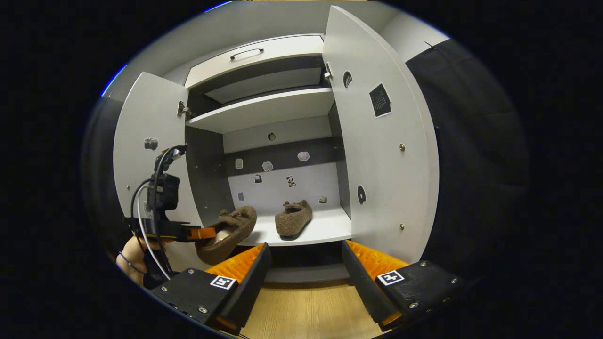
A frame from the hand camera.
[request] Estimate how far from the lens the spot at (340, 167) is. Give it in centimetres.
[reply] around 56.0 cm
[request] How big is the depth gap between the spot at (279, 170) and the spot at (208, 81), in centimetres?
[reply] around 29.4 cm
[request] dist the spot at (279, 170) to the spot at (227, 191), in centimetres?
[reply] around 27.1 cm
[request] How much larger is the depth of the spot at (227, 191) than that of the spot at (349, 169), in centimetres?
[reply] around 28.8 cm
